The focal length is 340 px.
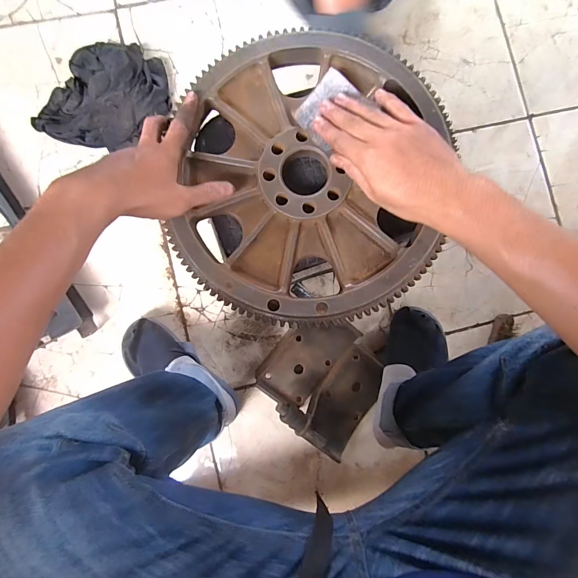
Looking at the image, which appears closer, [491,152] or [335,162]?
[335,162]

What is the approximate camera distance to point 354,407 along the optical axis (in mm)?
667

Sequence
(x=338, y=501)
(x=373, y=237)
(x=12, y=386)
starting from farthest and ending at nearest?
1. (x=338, y=501)
2. (x=373, y=237)
3. (x=12, y=386)

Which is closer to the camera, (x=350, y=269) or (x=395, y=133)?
(x=395, y=133)

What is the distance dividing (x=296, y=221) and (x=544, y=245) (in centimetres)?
21.2

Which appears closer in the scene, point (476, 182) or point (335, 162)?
point (476, 182)

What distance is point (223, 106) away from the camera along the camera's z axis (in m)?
0.363

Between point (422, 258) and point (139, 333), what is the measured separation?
0.494 meters

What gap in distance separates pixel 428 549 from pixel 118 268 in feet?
2.112

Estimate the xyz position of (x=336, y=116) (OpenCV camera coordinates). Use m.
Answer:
(0.048, -0.173, 0.335)

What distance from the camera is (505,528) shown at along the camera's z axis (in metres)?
0.312

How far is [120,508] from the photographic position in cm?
23.9

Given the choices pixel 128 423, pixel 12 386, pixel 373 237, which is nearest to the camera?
pixel 12 386

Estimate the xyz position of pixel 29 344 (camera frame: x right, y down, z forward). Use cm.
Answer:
(-16.7, 3.5, 22.0)

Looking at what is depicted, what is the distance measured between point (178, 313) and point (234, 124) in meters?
0.403

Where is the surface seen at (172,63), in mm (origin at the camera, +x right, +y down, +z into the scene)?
(-237, -458, 675)

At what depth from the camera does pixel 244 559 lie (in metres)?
0.306

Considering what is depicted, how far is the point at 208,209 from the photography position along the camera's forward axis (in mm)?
363

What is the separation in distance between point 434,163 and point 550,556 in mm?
340

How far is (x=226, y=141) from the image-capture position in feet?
1.258

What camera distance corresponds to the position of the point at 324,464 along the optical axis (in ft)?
2.191

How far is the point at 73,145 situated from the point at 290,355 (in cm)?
58.8

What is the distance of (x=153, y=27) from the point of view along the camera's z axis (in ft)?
2.227
